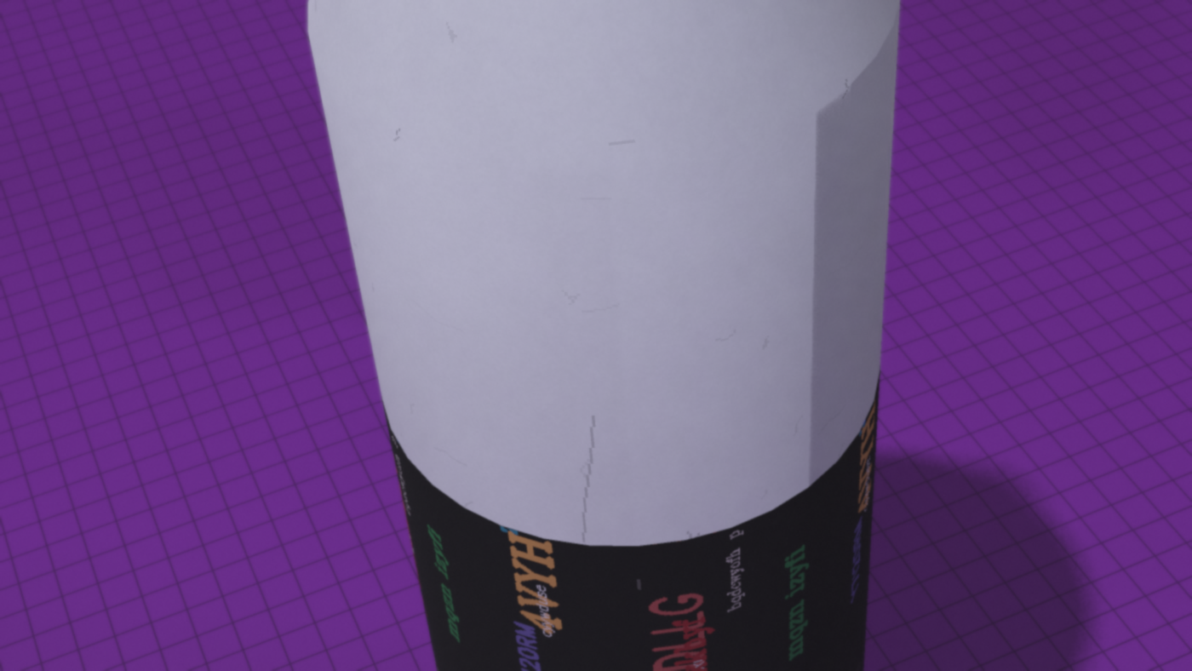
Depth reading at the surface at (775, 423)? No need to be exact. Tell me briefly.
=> The surface at (775, 423) sits about 0.30 metres away.
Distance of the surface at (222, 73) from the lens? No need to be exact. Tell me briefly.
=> 0.67 metres, roughly.
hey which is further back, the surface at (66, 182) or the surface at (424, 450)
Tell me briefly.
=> Farther: the surface at (66, 182)
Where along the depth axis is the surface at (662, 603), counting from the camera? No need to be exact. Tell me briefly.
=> Depth: 0.32 metres.
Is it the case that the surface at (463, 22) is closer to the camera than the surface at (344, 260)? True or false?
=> true
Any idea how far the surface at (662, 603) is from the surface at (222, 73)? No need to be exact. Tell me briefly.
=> Around 0.40 metres.
